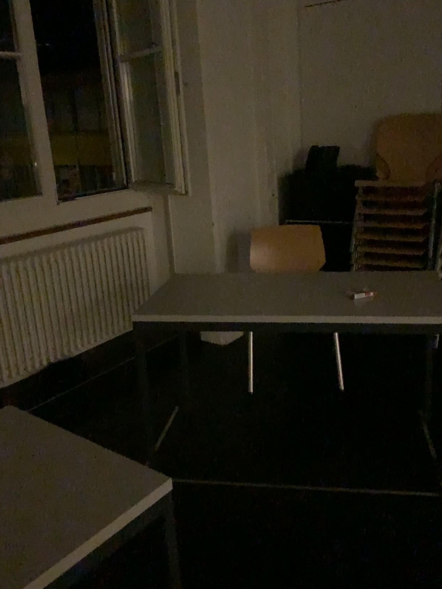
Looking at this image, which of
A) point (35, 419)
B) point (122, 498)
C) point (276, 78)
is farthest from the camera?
point (276, 78)

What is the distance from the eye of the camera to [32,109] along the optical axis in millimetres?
2970

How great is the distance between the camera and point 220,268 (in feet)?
12.2

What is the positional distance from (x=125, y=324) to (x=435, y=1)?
2.76 metres

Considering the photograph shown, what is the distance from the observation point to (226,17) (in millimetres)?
3363

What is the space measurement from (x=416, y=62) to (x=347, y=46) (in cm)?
49

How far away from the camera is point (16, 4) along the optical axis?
2.81 meters

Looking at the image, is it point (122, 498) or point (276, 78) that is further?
point (276, 78)

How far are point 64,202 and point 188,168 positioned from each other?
2.46 ft

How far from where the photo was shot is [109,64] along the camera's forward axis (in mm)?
3365

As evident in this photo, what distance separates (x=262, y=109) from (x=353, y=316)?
231 centimetres

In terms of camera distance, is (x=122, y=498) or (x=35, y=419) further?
(x=35, y=419)

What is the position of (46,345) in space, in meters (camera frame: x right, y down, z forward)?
(-0.94, 0.27, 3.05)

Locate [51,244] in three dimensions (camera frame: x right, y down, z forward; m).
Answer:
(-0.90, -0.26, 3.00)

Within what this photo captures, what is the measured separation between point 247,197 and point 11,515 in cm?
294

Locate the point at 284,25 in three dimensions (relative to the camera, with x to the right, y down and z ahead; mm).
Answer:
(438, -1869, 3821)

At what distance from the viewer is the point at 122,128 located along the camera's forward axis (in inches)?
138

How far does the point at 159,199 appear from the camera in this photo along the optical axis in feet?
12.0

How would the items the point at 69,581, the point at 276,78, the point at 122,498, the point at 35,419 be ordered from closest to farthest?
the point at 69,581
the point at 122,498
the point at 35,419
the point at 276,78

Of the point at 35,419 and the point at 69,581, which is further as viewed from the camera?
the point at 35,419

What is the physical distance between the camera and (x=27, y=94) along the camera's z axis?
9.62ft

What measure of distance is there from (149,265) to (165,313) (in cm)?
160

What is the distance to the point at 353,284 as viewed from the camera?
91.0 inches
